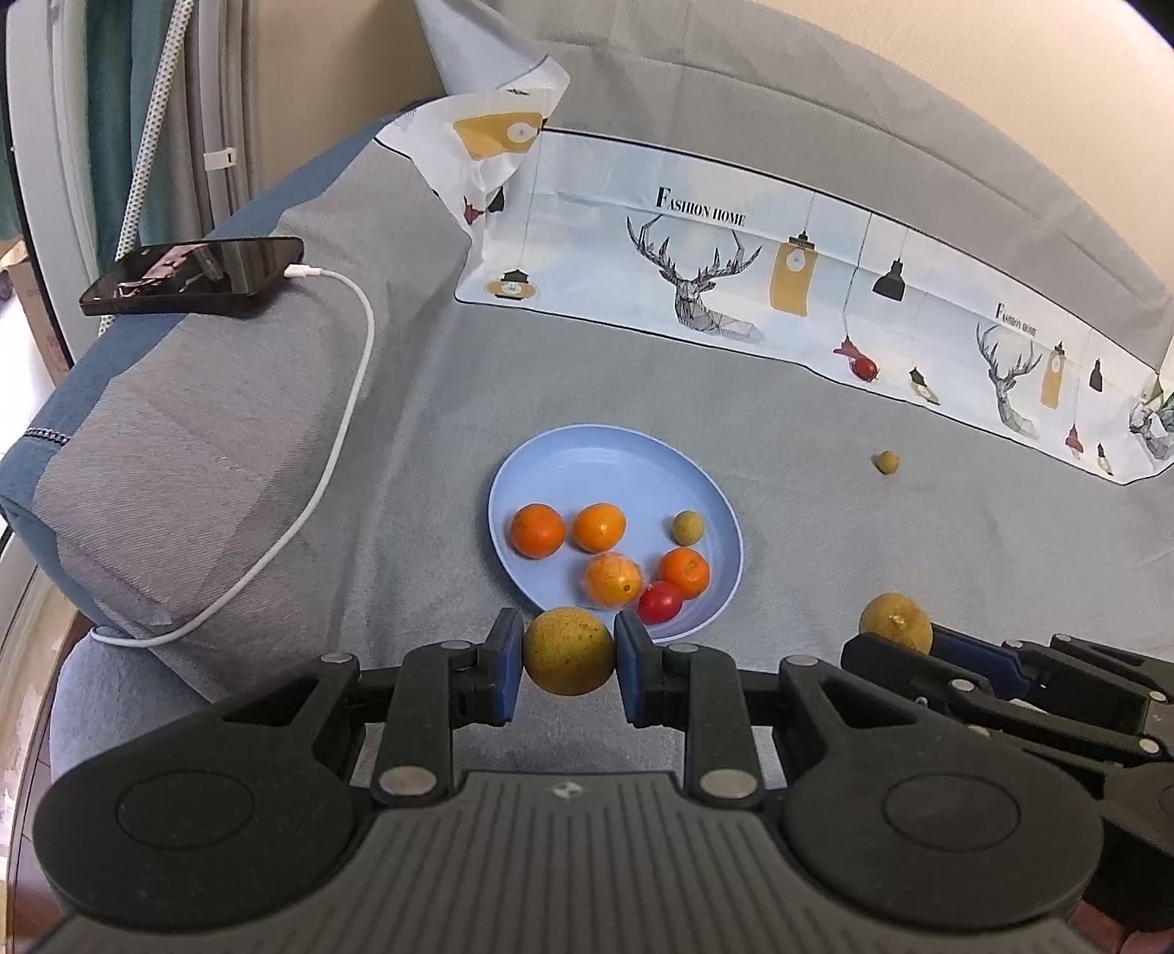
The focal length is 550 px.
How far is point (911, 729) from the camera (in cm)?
6.6
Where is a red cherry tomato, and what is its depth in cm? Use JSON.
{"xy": [662, 601], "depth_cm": 35.3}
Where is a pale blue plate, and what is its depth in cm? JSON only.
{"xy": [569, 468], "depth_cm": 43.1}
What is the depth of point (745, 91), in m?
0.525
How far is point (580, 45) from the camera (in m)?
0.498
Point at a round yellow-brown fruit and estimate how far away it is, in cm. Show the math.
Location: (569, 650)
Opposite edges: (568, 607), (568, 695)
Size in the image = 695 - 607 = 88 px
True size ~ 2.2 cm
Distance from the camera = focal length * true size / size in the image = 550 * 2.2 / 88 = 13.8 cm
